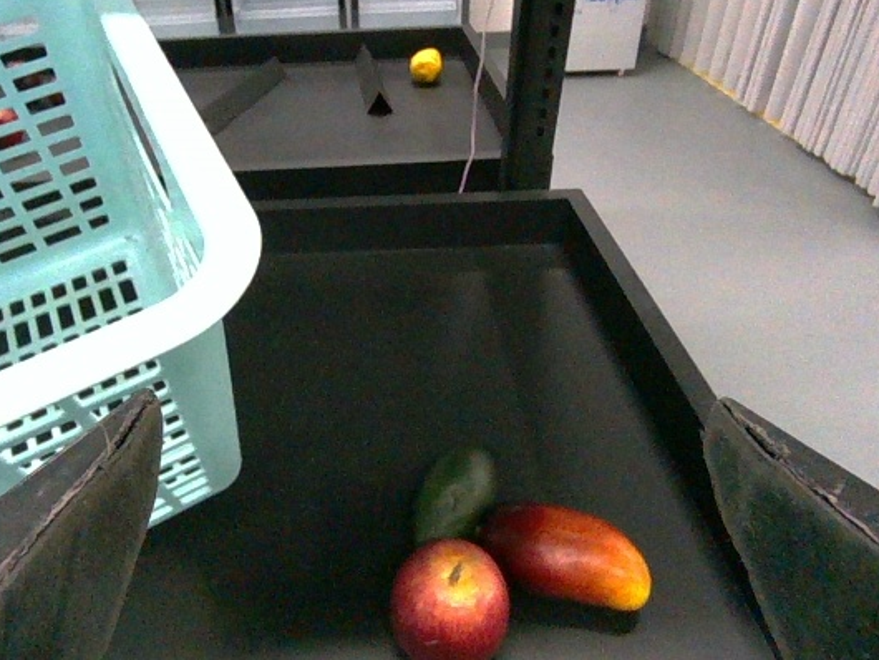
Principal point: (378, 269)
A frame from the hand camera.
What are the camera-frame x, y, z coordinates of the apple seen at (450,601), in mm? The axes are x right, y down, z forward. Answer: [46, 210, 416]
